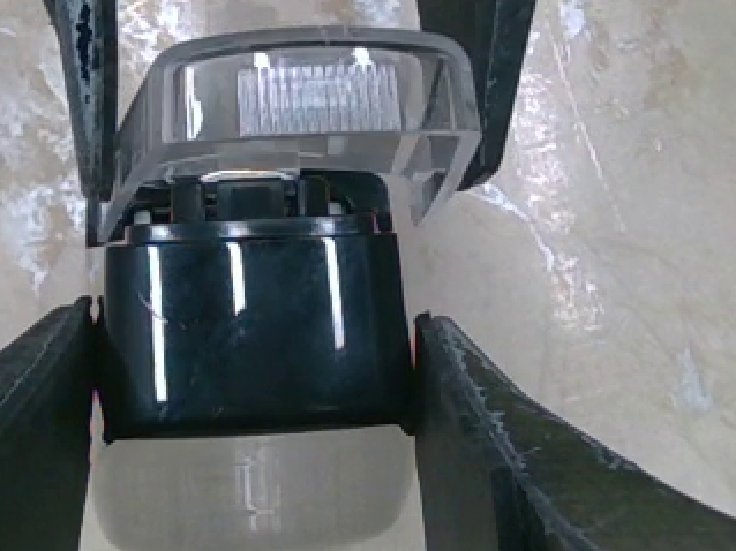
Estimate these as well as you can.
Quick one: depth of the spot at pixel (176,21) (centimetres)? Answer: 32.8
What's the distance to the spot at pixel (98,326) from the camera position (centimetres)? Answer: 12.9
Which one is more in the foreground, the spot at pixel (278,344) or the spot at pixel (261,533)? Answer: spot at pixel (278,344)
So is the spot at pixel (734,496) further from the camera than 43 cm, would you say? Reply YES or NO. Answer: NO.
Quick check: how far is the spot at pixel (261,533) from the spot at pixel (358,100) (centimetres)? Answer: 22.5
distance from camera to the spot at pixel (252,328) (centimetres)? Answer: 12.1
